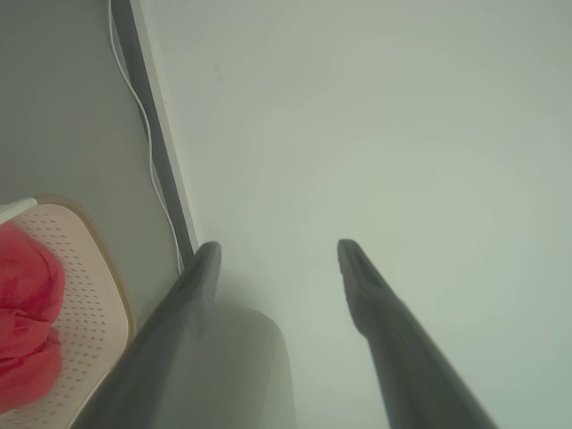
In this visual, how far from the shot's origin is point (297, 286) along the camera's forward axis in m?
0.852

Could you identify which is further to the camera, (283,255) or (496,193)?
(283,255)

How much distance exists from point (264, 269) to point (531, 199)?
663mm

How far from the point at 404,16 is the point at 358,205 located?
1.230 feet

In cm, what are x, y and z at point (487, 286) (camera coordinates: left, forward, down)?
(-50.9, 71.8, 18.1)

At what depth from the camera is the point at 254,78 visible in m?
0.617

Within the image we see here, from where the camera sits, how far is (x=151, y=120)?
2.282ft

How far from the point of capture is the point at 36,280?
37.0 centimetres

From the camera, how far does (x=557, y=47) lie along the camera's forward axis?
490mm

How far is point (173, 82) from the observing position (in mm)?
659

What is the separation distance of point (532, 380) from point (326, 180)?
2.826ft

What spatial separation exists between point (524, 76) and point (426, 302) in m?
0.556

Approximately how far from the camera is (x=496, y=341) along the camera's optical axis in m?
0.779

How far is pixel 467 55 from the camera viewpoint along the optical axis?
1.717 feet

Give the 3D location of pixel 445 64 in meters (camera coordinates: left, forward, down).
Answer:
(-0.294, 0.537, -0.276)

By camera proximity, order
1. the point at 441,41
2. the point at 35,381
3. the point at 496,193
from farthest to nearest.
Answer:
the point at 496,193, the point at 441,41, the point at 35,381

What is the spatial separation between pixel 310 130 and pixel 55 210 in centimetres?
48.2

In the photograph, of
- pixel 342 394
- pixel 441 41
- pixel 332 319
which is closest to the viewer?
pixel 441 41

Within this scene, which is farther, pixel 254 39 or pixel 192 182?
pixel 192 182

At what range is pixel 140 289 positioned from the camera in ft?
2.307

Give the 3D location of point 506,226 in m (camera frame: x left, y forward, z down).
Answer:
(-0.500, 0.646, 0.027)

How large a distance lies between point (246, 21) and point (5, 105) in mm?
428

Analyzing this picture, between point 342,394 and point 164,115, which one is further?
point 342,394
